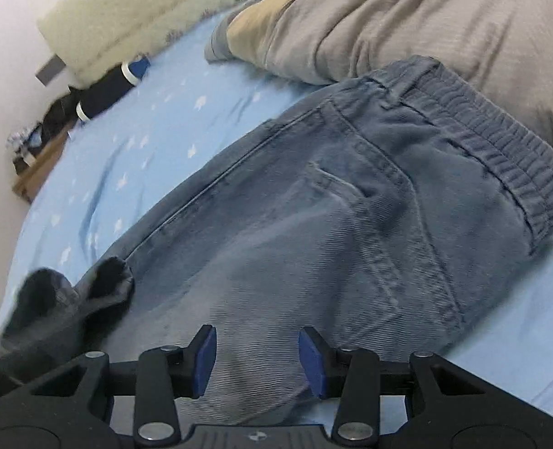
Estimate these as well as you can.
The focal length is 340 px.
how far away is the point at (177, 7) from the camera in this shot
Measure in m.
1.179 metres
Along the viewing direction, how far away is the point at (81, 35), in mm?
1159 millimetres
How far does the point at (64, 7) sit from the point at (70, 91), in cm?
41.0 centimetres
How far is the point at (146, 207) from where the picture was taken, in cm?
49.6 centimetres
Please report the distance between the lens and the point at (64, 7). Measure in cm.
105.4 centimetres
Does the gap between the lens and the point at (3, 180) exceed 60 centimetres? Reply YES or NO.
YES
